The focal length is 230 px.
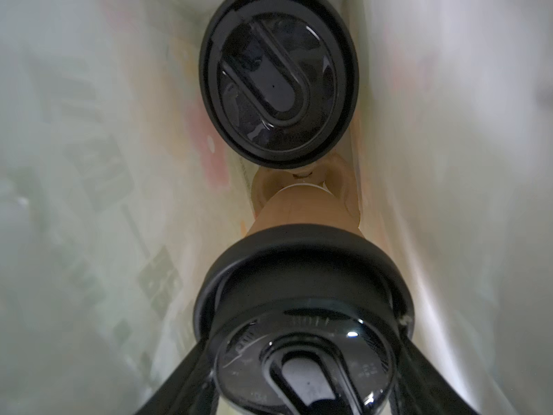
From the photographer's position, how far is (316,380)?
0.075 m

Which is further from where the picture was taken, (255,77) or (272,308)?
(255,77)

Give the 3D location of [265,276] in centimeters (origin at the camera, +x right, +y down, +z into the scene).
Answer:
(-0.3, 2.1, 7.6)

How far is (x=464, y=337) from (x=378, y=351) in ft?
0.156

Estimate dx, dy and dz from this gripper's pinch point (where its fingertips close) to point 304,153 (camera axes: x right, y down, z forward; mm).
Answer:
(6, -78, 35)

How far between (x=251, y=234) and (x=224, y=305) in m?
0.023

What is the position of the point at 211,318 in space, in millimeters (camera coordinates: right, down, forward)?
(-23, 38, 89)

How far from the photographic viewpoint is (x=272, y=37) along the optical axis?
10.1 centimetres

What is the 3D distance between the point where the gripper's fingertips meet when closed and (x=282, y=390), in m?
0.021

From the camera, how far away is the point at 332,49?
0.337 ft

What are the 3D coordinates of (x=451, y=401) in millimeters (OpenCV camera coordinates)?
(48, 50, 59)

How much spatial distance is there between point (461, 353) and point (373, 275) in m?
0.058

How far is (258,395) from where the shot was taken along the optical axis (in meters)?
0.082

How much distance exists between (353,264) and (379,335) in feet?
0.069

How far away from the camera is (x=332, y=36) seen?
10.1 centimetres

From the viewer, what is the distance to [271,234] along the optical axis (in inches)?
3.22

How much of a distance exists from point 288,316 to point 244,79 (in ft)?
0.316

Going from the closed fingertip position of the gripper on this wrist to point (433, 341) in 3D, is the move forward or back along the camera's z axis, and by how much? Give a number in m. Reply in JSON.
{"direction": "forward", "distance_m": 0.020}

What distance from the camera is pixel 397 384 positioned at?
81 mm

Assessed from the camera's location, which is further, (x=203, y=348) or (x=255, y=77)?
(x=255, y=77)

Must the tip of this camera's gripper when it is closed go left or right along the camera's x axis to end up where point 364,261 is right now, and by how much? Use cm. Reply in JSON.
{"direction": "right", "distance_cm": 2.0}

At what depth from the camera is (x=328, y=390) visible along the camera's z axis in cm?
7.6

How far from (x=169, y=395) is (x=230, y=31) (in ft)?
0.406

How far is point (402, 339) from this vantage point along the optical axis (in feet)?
0.272

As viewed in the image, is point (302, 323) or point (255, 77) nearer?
point (302, 323)
